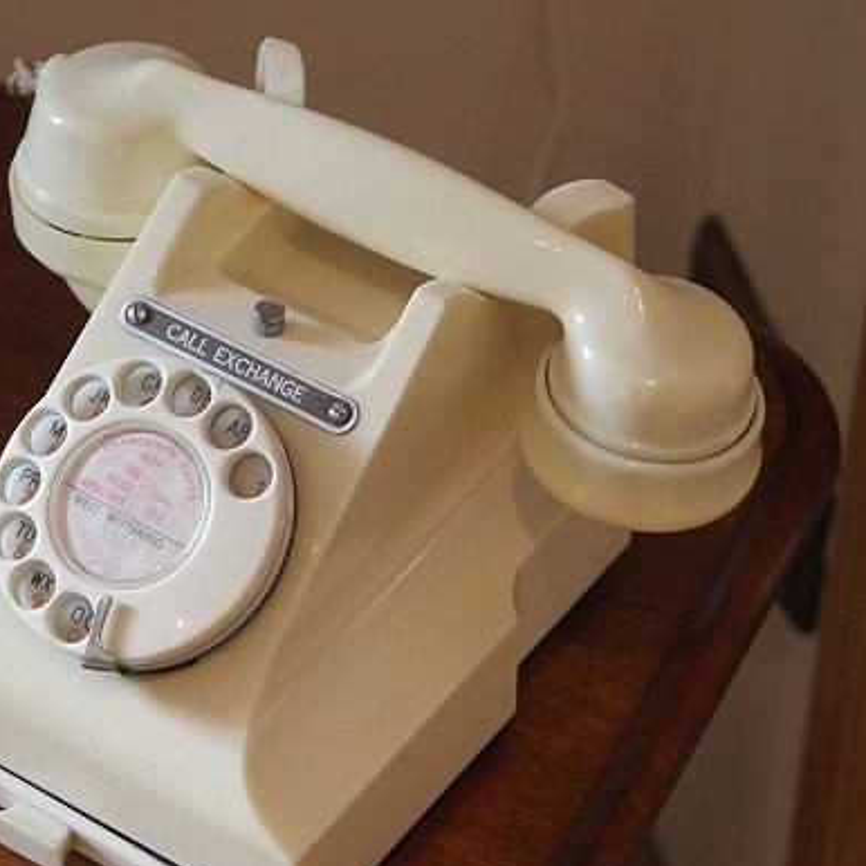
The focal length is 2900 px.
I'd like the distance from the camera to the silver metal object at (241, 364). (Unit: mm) 711 mm
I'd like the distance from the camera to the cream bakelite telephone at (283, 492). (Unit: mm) 693 mm
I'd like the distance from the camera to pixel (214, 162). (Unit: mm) 738 mm
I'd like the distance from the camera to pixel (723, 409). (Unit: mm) 685 mm
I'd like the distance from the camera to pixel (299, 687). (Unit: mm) 695 mm
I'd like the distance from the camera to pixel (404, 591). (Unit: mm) 715 mm
